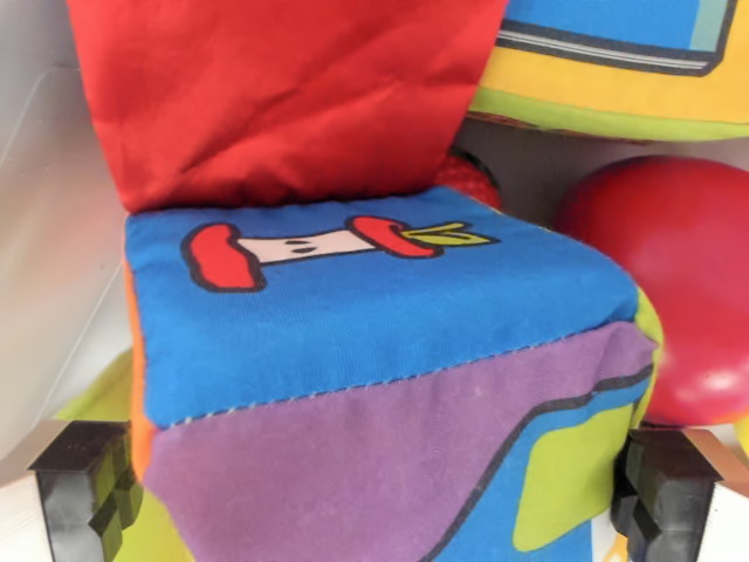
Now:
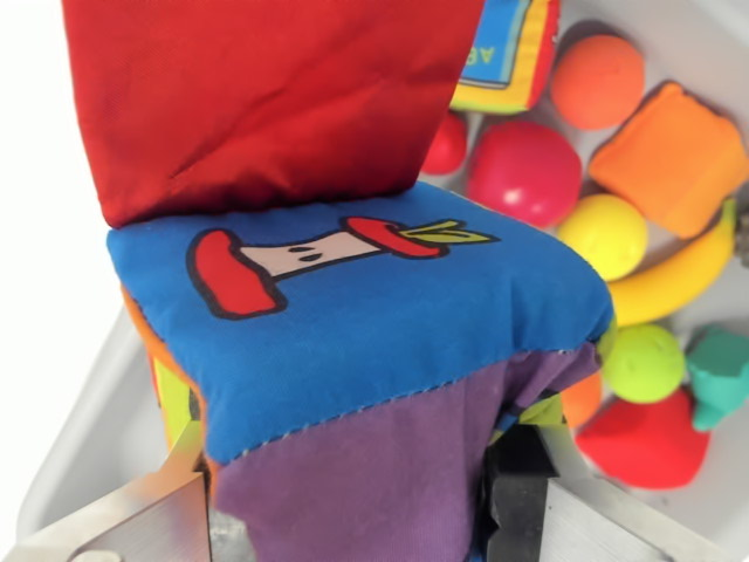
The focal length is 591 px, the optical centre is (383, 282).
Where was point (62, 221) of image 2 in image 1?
out of view
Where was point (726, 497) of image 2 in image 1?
out of view
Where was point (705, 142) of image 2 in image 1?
out of view
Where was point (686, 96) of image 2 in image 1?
out of view
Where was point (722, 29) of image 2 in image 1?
out of view
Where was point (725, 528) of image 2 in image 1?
out of view
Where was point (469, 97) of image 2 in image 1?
[598, 101]
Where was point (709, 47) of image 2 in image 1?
out of view
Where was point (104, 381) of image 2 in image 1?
out of view
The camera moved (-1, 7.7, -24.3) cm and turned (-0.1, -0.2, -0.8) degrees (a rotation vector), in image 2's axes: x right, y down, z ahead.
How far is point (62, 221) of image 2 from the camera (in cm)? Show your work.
Same point in image 1: out of view, so can't triangulate
Depth ≈ 45.9 cm
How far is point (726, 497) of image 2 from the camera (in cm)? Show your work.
Same point in image 1: out of view, so can't triangulate
Depth ≈ 52.7 cm
